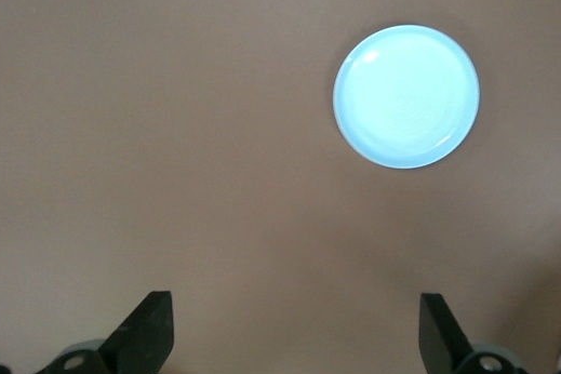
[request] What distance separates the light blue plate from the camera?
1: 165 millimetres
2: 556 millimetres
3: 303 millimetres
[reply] 2
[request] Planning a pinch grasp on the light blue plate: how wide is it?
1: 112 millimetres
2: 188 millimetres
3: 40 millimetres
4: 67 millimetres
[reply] 2
